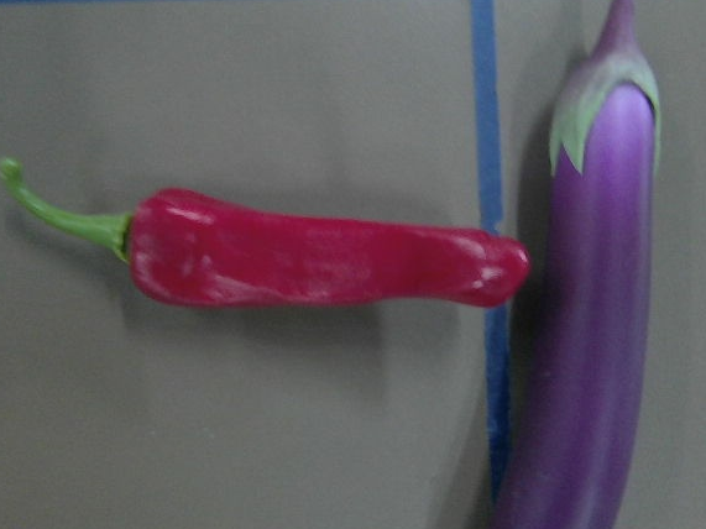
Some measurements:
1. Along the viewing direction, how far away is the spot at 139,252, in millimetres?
About 215 millimetres from the camera.
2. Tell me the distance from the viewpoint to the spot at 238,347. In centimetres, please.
That's 24.5 centimetres.
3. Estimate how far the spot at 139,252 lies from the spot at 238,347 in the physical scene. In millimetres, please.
About 59 millimetres.
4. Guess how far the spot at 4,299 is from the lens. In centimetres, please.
I'd estimate 23.2 centimetres.
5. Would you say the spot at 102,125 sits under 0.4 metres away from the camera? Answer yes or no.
yes
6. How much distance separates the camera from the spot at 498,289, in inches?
Approximately 8.8 inches.
